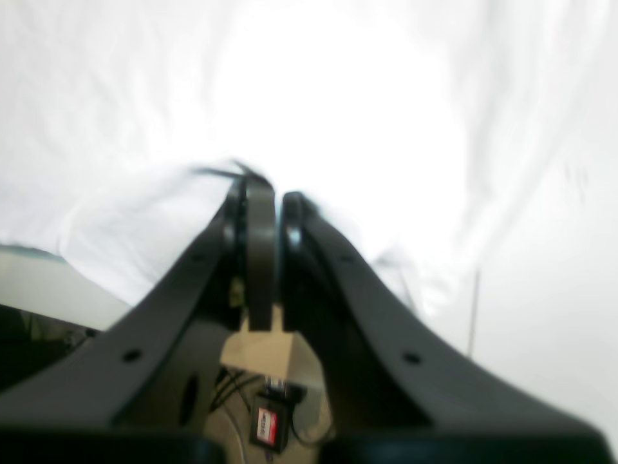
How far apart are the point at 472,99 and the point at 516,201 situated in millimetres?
53

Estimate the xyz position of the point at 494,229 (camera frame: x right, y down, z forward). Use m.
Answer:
(0.087, -0.001, 0.177)

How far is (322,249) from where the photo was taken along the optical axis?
0.089 metres

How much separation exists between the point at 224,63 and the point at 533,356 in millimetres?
225

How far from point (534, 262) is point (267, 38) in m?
0.181

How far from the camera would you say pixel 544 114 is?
6.75 inches

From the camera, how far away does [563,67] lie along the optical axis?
0.169m

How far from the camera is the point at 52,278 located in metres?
0.250

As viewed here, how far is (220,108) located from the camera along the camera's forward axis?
21.0cm

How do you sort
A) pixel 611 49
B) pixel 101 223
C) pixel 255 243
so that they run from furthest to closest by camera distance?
pixel 101 223 > pixel 611 49 > pixel 255 243

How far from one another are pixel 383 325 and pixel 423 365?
1.0 centimetres

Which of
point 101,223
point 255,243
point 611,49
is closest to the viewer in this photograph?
point 255,243

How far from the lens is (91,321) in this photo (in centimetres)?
24.2

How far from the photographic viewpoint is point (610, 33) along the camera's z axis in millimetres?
164

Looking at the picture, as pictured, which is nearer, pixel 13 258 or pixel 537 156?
pixel 537 156

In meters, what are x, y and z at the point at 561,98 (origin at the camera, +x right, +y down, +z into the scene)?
(0.111, -0.059, 0.170)

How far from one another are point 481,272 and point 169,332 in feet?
0.523

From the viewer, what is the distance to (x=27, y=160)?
25.2 cm

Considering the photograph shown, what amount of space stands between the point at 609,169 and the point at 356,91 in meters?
0.118

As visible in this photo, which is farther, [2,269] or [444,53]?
[2,269]

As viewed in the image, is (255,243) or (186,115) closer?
(255,243)

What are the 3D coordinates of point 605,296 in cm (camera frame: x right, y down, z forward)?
(12.9, 2.8, 16.8)

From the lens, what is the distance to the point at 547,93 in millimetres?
171
